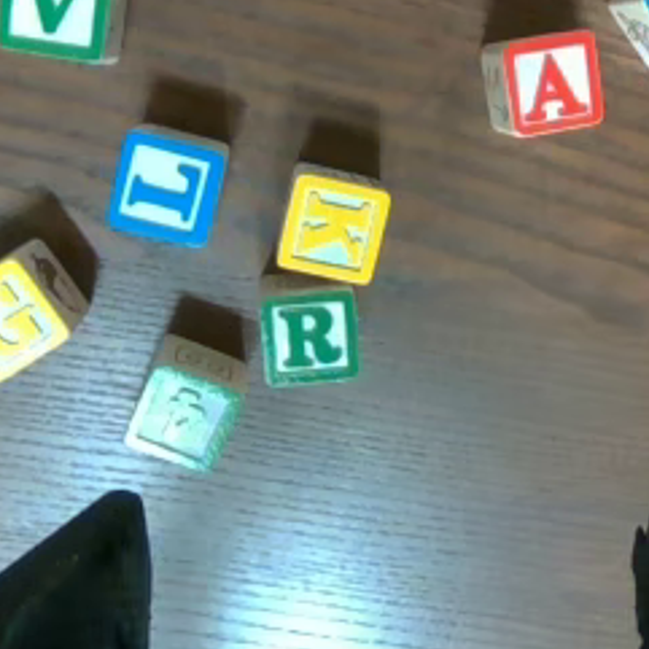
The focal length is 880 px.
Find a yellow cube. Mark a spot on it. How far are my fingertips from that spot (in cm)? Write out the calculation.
Where the fingertips would meet: at (376, 542), depth ~ 9.5 cm
Yellow cube: at (329, 224), depth ~ 27.1 cm
Ahead = object depth - fingertip depth = 27.1 - 9.5 = 17.6 cm
Right of the fingertips ~ -1.6 cm
Down from the fingertips ~ -3.6 cm
Distance = sqrt(ahead**2 + right**2 + down**2) = sqrt(17.6**2 + (-1.6)**2 + (-3.6)**2) = 18.0 cm
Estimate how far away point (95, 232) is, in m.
0.29
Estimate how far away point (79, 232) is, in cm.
29.2
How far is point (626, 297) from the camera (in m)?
0.32
